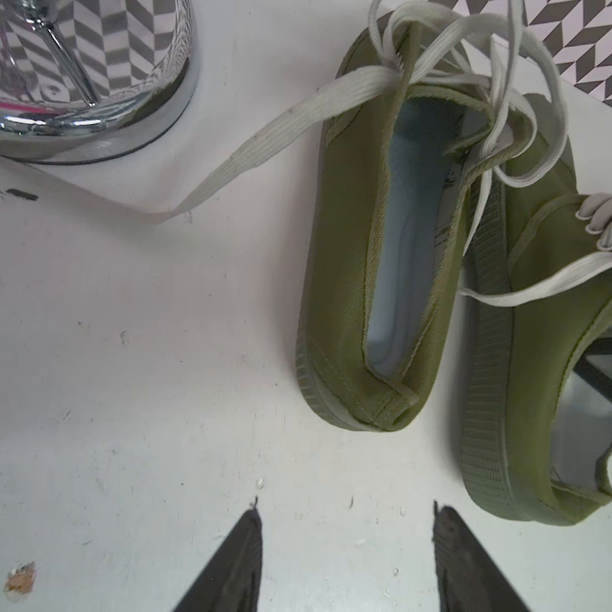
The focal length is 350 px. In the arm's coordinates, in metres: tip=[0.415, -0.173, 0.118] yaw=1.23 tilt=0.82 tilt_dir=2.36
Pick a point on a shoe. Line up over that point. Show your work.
Shoe: at (523, 330)
Going straight down, the gripper lands at: (236, 457)
Offset right in the image ≈ 0.162 m
Offset up in the image ≈ 0.066 m
Image right, in the arm's axes = (cos(yaw), sin(yaw)) = (cos(1.23), sin(1.23)) = (0.334, 0.942)
Image up, in the arm's axes = (-sin(yaw), cos(yaw)) = (-0.942, 0.334)
Move = offset right × image right + offset up × image up = 0.162 × (0.334, 0.942) + 0.066 × (-0.942, 0.334) = (-0.008, 0.175) m
Target = tip + move = (0.415, -0.173) + (-0.008, 0.175) = (0.407, 0.002) m
Distance to move = √((-0.008)² + 0.175²) = 0.175 m
Lined up to begin with (within 0.02 m)? 0.175 ≥ 0.02, so no
